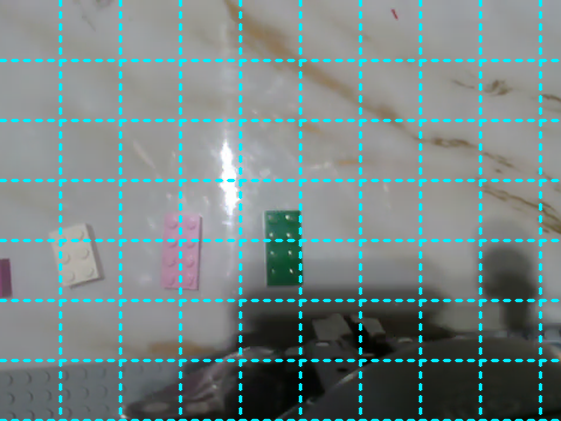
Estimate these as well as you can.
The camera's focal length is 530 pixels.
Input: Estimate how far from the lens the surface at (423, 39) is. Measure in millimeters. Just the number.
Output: 246
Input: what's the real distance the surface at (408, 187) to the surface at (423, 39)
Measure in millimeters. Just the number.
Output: 69
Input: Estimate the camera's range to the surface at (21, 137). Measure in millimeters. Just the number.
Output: 227
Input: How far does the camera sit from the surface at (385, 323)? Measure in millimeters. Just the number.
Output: 232
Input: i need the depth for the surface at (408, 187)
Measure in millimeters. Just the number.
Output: 239
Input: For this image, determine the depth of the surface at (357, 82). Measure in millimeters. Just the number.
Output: 242
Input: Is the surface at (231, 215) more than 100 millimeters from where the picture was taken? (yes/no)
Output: yes
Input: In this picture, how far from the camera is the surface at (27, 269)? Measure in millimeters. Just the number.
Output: 222
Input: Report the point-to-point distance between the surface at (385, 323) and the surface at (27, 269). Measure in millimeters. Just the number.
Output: 156
